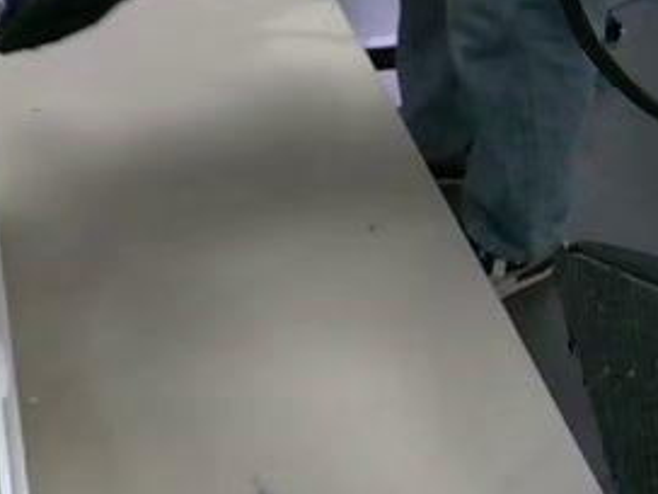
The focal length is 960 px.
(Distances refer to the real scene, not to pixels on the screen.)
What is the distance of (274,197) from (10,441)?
12.5 cm

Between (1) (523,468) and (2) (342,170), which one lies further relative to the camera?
(2) (342,170)

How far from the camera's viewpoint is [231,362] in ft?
0.824

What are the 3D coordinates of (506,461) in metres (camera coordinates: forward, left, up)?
(0.232, -0.040, -0.049)

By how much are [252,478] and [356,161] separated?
0.465 ft

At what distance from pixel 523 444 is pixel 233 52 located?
21.8 centimetres

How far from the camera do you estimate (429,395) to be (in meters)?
0.247

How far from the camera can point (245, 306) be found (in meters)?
0.269

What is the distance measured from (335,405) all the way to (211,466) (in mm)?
36

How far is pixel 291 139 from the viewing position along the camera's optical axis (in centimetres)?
34.2

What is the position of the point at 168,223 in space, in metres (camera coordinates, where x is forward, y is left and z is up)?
(0.297, 0.050, 0.007)

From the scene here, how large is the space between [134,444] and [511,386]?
95 mm

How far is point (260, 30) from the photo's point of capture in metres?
0.410

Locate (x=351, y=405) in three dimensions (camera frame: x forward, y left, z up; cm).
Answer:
(24.2, -0.5, -3.9)

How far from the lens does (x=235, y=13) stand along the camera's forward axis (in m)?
0.421

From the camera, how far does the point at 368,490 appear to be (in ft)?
0.730

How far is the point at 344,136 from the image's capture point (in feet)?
1.135

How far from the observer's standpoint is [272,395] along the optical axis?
0.798 ft

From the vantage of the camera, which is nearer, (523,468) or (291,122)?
(523,468)
